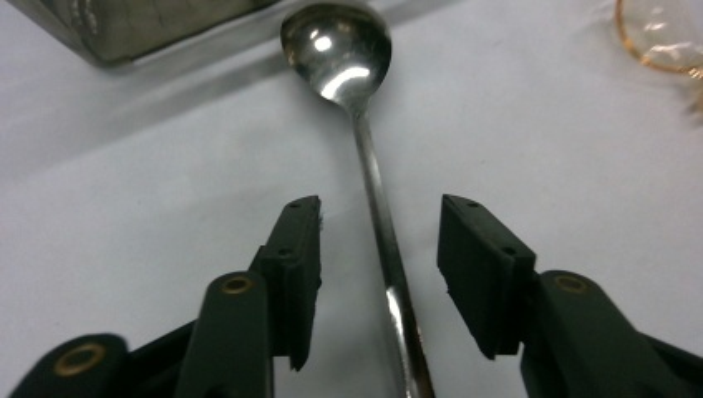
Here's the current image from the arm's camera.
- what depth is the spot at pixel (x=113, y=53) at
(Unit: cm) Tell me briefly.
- Roughly 11.6cm.
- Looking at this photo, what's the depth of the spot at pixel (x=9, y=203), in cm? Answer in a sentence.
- The depth is 11.4cm.
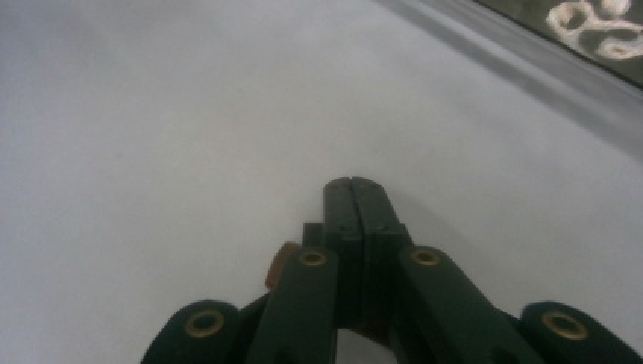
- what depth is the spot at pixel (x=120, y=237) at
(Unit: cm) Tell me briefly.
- Roughly 12.2cm.
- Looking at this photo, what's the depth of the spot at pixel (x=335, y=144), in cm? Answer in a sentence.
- The depth is 12.7cm.
